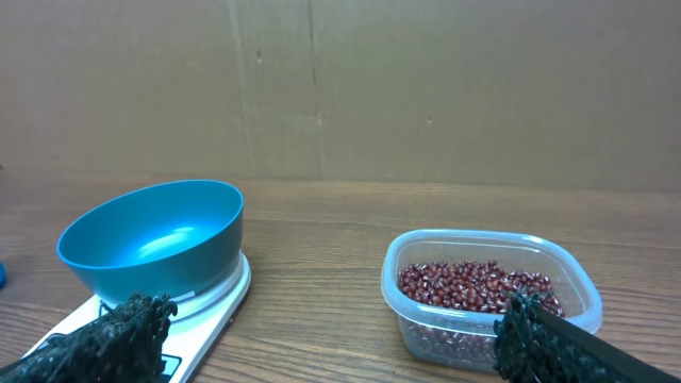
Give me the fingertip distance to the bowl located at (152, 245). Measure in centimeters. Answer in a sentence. From the end effector fingertips to the bowl located at (152, 245) it is 36.9 centimeters.
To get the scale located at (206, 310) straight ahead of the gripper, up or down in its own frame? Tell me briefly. It's down.
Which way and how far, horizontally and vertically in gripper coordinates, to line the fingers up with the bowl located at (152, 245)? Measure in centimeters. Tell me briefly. Move the gripper 21.4 centimeters left and 15.1 centimeters down.
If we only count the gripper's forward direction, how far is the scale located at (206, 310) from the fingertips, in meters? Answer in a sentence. The approach-axis offset between the TCP and the scale located at (206, 310) is 0.175 meters.
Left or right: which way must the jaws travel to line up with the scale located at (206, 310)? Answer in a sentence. From the hand's current position, the scale located at (206, 310) is to the left.
